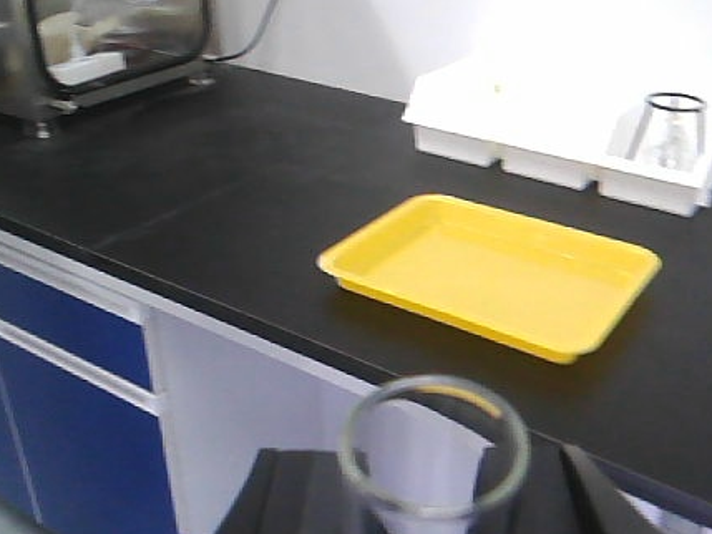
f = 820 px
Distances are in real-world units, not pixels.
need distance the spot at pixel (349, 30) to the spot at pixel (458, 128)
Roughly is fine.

About 0.4 m.

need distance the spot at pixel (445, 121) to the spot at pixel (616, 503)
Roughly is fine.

About 1.2 m.

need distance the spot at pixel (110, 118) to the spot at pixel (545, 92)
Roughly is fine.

About 0.8 m.

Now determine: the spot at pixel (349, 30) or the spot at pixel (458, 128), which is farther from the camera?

The spot at pixel (349, 30), by depth.

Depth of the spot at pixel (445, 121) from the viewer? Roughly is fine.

Depth: 1.3 m.

